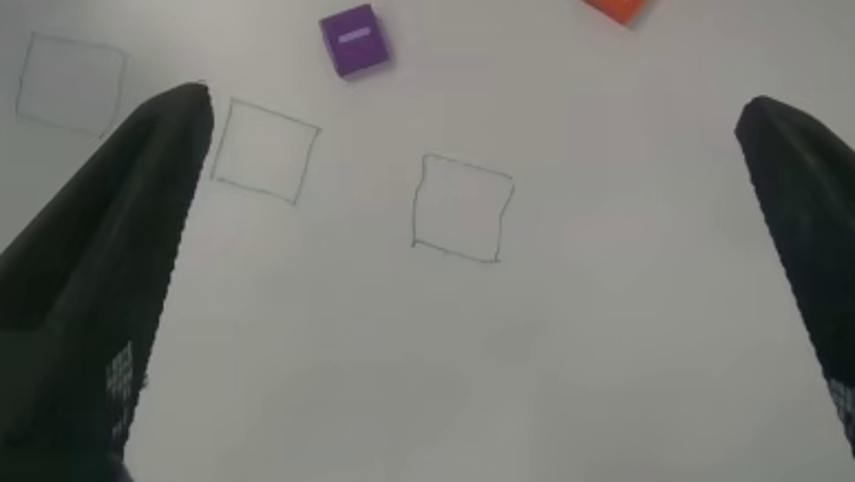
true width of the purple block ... 0.031 meters
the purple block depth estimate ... 0.386 meters
